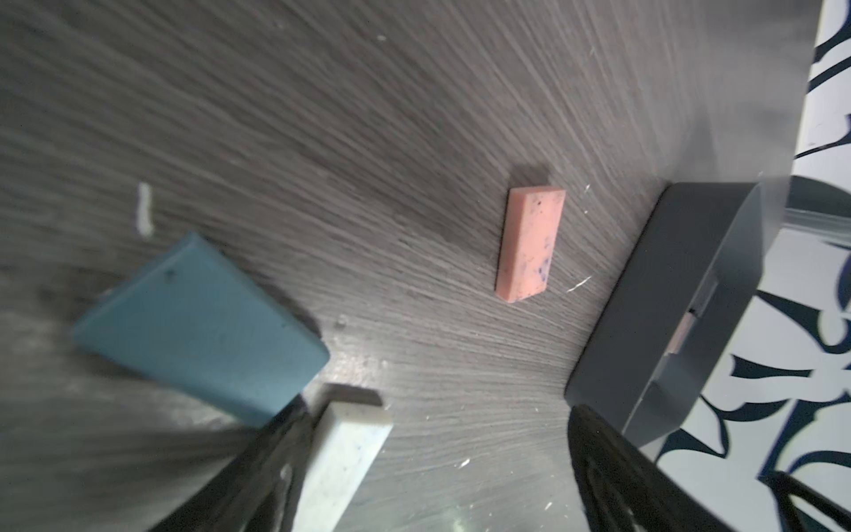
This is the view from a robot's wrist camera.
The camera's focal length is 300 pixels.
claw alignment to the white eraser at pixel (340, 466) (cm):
left: 3, down: 2
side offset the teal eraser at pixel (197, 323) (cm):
left: 5
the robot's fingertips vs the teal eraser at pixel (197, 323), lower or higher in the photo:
lower
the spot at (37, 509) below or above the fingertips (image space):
below
